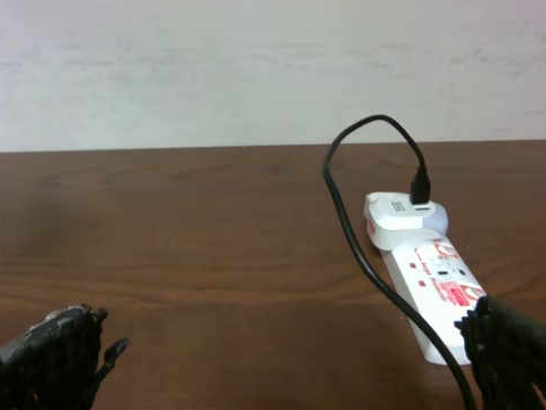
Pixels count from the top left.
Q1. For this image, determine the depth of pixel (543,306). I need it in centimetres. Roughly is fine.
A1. 31 cm, roughly.

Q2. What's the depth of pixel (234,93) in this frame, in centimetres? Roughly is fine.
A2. I'd estimate 55 cm.

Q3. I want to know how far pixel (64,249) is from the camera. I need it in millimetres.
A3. 388 mm from the camera.

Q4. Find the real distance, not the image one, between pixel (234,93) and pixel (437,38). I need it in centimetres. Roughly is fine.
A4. My estimate is 30 cm.

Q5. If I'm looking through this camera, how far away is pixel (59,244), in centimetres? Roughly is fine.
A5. It's roughly 40 cm from the lens.

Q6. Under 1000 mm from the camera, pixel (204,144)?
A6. Yes.

